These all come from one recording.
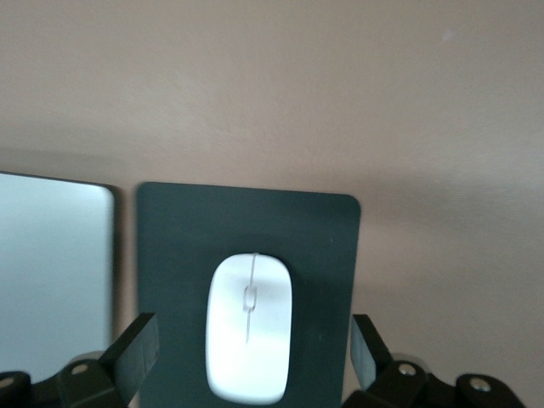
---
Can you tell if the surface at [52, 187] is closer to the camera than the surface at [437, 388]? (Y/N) N
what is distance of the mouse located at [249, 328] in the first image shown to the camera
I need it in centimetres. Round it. 22
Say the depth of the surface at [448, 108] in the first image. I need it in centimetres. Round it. 21
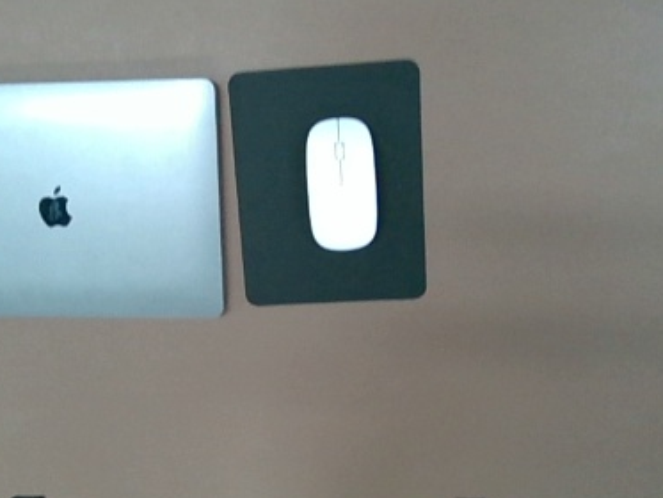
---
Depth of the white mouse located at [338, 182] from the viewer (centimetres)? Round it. 59
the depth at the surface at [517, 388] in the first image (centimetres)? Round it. 23
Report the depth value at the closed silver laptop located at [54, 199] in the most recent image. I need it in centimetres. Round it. 61
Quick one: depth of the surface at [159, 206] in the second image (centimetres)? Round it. 61
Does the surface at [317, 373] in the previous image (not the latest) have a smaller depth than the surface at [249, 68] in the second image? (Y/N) Y
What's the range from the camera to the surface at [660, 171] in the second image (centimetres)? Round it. 61
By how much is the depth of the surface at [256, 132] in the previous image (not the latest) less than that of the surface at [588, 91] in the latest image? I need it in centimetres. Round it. 38
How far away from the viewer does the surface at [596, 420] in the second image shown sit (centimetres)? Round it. 65
